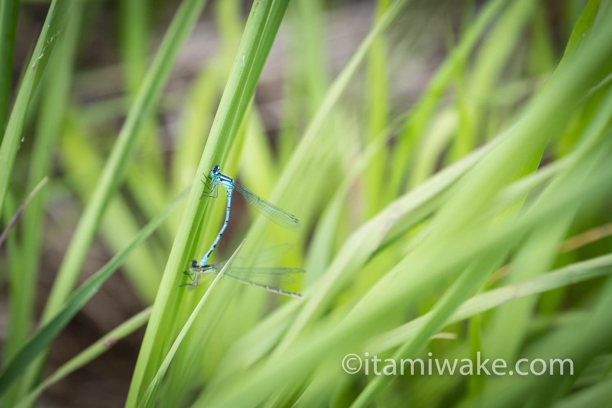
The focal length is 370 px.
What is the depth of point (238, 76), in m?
0.066
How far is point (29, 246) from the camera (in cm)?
10.5
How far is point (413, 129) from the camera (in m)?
0.119
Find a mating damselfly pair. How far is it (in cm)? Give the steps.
Pixel: (246, 272)
Endpoints: (216, 165), (265, 289)
Apparent size = sqrt((265 - 216)^2 + (289 - 165)^2) = 133 px
Actual size ≈ 3.7 cm
Distance = focal length * actual size / apparent size = 370 * 3.7 / 133 = 10.3 cm
